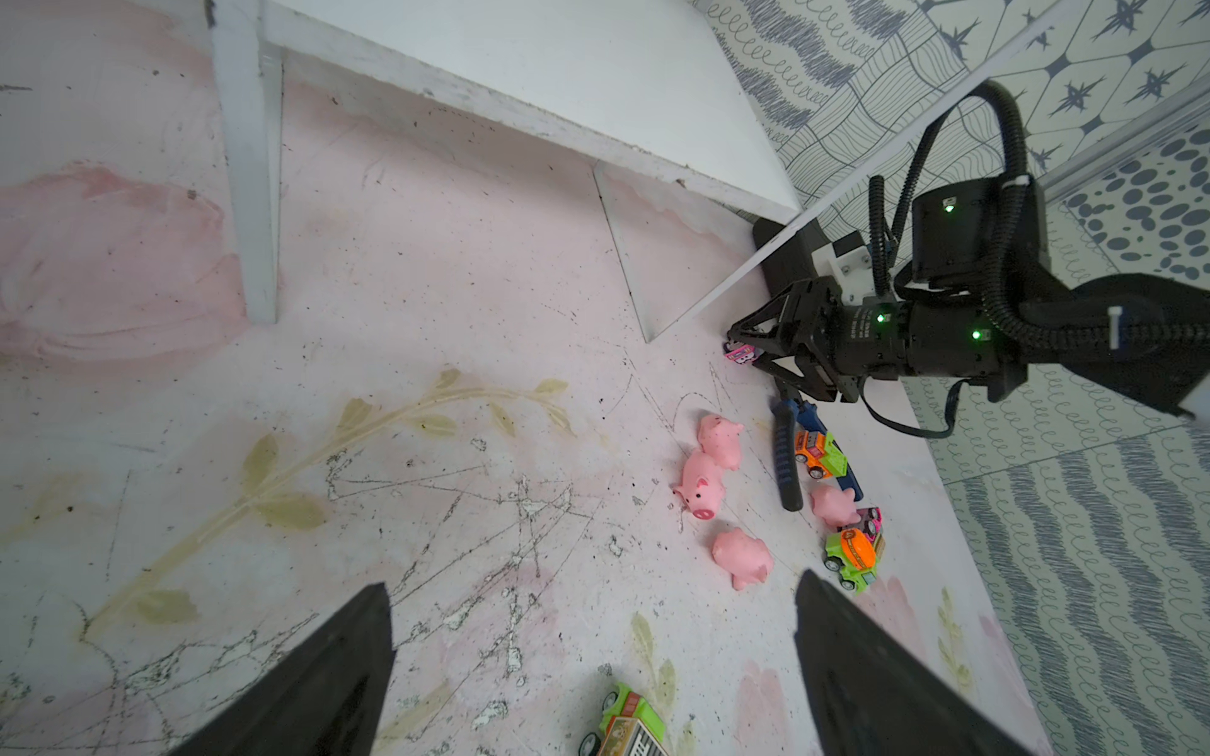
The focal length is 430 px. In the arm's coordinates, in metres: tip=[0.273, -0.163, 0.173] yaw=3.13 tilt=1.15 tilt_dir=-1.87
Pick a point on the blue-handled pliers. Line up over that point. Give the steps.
Blue-handled pliers: at (786, 457)
Spot straight below the gripper: (424, 645)
Error right in the image ≈ 0.299 m
Error up in the image ≈ 0.149 m
Image right, in the arm's axes = (cos(yaw), sin(yaw)) = (cos(3.13), sin(3.13)) = (-1.000, 0.012)
Image up, in the arm's axes = (-sin(yaw), cos(yaw)) = (-0.012, -1.000)
Move = error right * image right + error up * image up = 0.299 * (-1.000, 0.012) + 0.149 * (-0.012, -1.000) = (-0.301, -0.145) m
Target = tip + move = (0.273, -0.163) + (-0.301, -0.145) = (-0.028, -0.308) m
Length of the move = sqrt((-0.301)^2 + (-0.145)^2) = 0.334 m
Lined up to begin with (within 0.02 m)? 0.334 >= 0.02, so no
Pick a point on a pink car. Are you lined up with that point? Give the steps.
Pink car: at (741, 355)
Spot straight below the gripper: (424, 645)
Error right in the image ≈ 0.267 m
Error up in the image ≈ 0.250 m
Image right, in the arm's axes = (cos(yaw), sin(yaw)) = (cos(3.13), sin(3.13)) = (-1.000, 0.012)
Image up, in the arm's axes = (-sin(yaw), cos(yaw)) = (-0.012, -1.000)
Move = error right * image right + error up * image up = 0.267 * (-1.000, 0.012) + 0.250 * (-0.012, -1.000) = (-0.270, -0.247) m
Target = tip + move = (0.273, -0.163) + (-0.270, -0.247) = (0.003, -0.410) m
Length of the move = sqrt((-0.270)^2 + (-0.247)^2) = 0.366 m
Lined up (within 0.02 m)? 0.366 >= 0.02, so no
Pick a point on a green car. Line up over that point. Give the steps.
Green car: at (852, 562)
Spot straight below the gripper: (424, 645)
Error right in the image ≈ 0.352 m
Error up in the image ≈ 0.065 m
Image right, in the arm's axes = (cos(yaw), sin(yaw)) = (cos(3.13), sin(3.13)) = (-1.000, 0.012)
Image up, in the arm's axes = (-sin(yaw), cos(yaw)) = (-0.012, -1.000)
Move = error right * image right + error up * image up = 0.352 * (-1.000, 0.012) + 0.065 * (-0.012, -1.000) = (-0.353, -0.061) m
Target = tip + move = (0.273, -0.163) + (-0.353, -0.061) = (-0.080, -0.224) m
Length of the move = sqrt((-0.353)^2 + (-0.061)^2) = 0.358 m
Lined up to begin with (within 0.02 m)? 0.358 >= 0.02, so no
